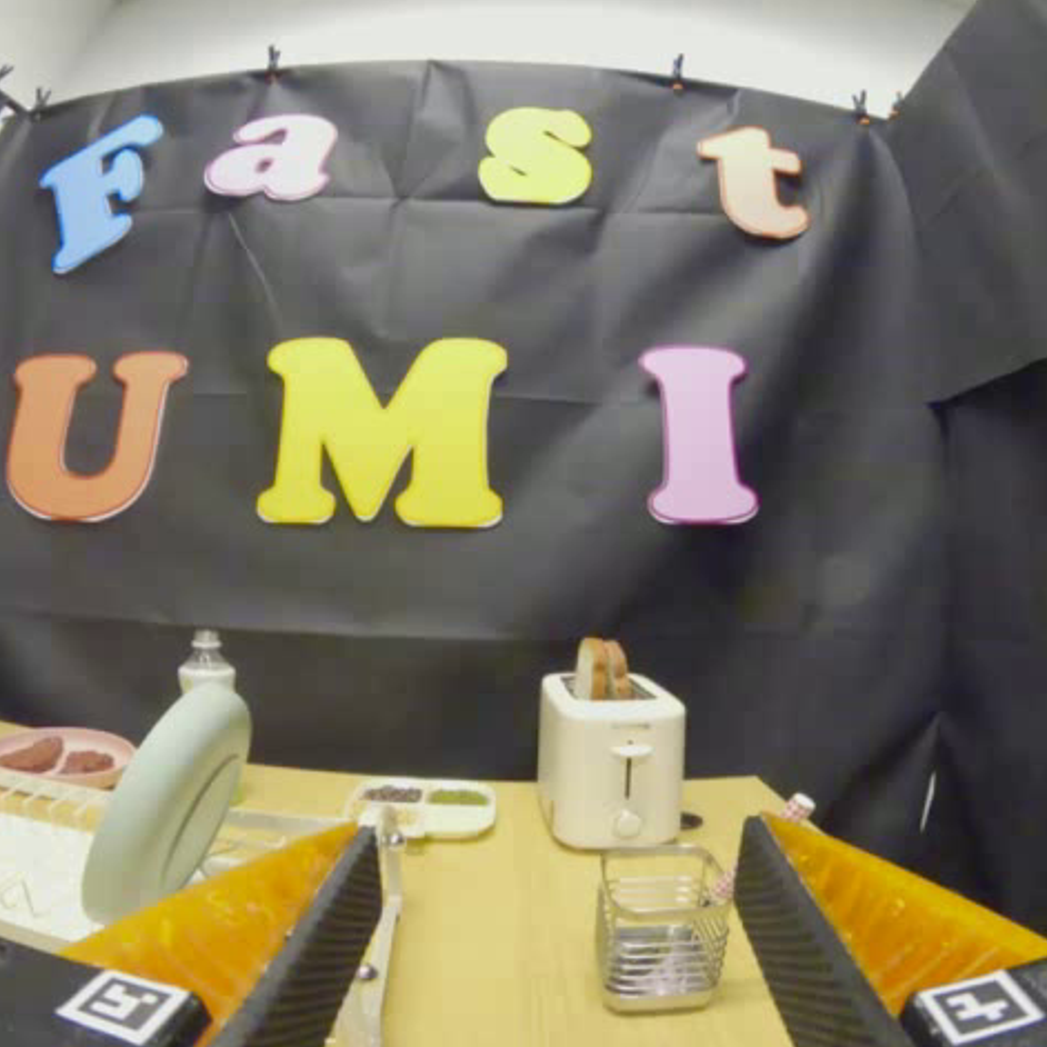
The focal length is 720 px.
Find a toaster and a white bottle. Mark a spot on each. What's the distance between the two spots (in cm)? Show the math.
Toaster: at (614, 759), depth ≈ 62.3 cm
White bottle: at (205, 663), depth ≈ 66.5 cm
Difference across the image ≈ 42.4 cm
Depth difference = 66.5 − 62.3 = 4.2 cm
Straight-line distance = √(difference across the image² + depth difference²) = √(42.4² + 4.2²) = 42.6 cm
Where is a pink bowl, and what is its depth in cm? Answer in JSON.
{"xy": [78, 759], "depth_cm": 66.3}
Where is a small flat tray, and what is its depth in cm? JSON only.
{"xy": [427, 810], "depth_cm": 68.2}
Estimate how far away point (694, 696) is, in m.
1.00
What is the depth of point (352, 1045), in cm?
26.2
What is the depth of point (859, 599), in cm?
103.2
